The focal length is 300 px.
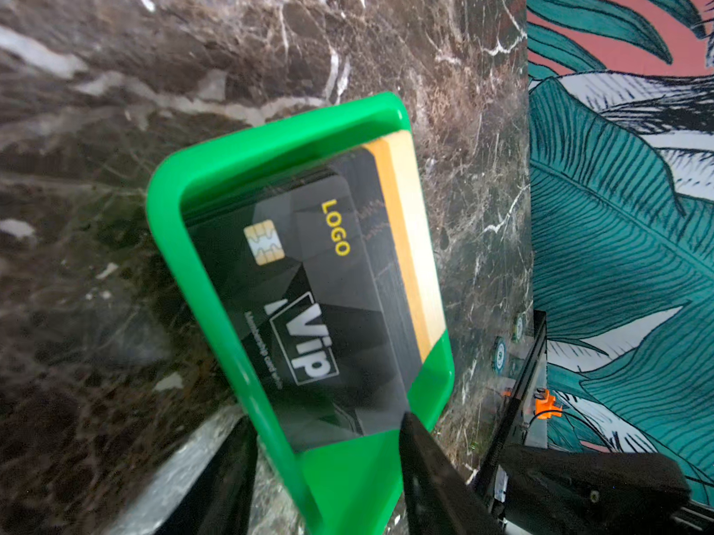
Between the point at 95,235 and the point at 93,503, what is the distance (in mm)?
68

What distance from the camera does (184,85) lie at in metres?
0.086

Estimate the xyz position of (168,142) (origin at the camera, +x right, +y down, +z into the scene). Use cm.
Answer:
(-5.7, -3.5, 8.4)

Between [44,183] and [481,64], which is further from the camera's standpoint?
[481,64]

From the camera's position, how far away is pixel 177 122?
3.38 inches

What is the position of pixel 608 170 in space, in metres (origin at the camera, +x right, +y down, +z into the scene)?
(0.355, -0.131, 0.466)

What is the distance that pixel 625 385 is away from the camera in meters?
0.553

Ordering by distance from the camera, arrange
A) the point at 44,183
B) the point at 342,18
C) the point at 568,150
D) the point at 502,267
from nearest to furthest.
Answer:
1. the point at 44,183
2. the point at 342,18
3. the point at 502,267
4. the point at 568,150

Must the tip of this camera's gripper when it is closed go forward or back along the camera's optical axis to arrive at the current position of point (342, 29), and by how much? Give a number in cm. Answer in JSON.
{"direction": "forward", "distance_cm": 4.5}

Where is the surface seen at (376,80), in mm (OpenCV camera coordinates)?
(10, -96, 163)

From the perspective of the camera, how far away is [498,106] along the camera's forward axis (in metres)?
0.328

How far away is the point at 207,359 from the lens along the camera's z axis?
9.8 cm

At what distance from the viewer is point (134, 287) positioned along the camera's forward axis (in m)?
0.080

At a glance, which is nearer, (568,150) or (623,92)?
(623,92)

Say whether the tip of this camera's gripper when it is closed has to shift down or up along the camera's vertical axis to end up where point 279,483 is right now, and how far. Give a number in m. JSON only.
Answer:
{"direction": "down", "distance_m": 0.037}

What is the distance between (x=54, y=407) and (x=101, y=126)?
0.068m

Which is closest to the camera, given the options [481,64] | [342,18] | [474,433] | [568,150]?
[342,18]

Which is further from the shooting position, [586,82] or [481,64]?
[586,82]

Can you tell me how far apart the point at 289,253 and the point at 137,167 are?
49 mm

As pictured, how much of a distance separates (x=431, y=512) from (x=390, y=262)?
0.062 m

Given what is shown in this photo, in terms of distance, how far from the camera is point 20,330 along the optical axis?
6.2cm

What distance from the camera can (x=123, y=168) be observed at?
7.6cm

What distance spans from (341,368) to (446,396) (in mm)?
79

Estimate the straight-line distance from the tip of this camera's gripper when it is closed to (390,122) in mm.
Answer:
100

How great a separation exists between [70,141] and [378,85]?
0.143m

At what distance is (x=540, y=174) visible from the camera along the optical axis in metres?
0.516

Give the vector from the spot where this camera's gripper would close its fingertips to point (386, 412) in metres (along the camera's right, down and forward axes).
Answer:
(0.021, -0.002, 0.010)
